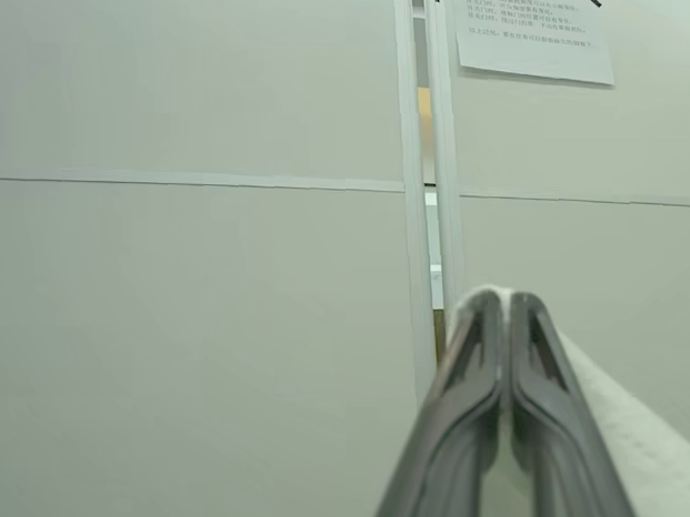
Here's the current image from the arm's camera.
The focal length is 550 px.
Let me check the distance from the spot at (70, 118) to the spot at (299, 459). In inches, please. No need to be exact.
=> 21
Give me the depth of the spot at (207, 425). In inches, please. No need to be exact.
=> 28
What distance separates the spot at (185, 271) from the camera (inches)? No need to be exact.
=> 30
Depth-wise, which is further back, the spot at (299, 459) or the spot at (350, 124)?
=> spot at (350, 124)
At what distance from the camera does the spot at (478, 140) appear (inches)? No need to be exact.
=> 35
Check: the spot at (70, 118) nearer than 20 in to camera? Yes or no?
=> No.
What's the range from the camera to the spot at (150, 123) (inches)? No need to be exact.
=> 33
